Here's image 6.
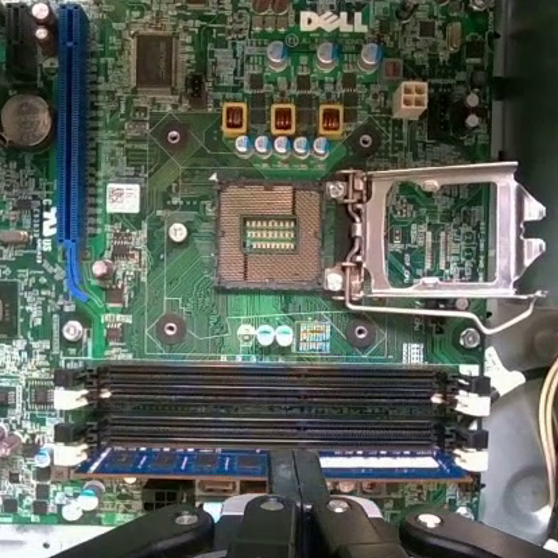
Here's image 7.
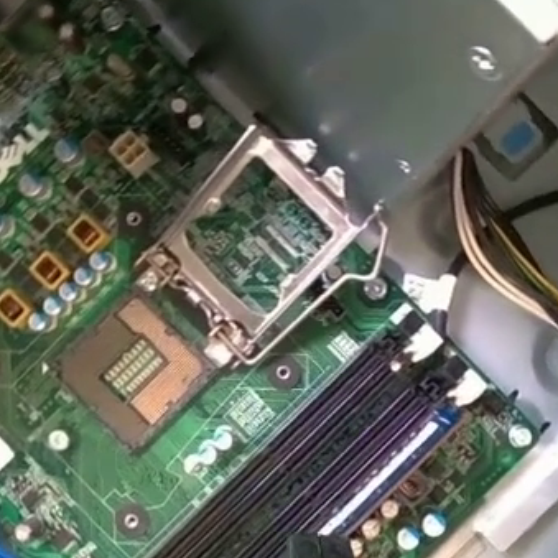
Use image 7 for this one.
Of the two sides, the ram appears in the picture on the right.
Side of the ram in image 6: left.
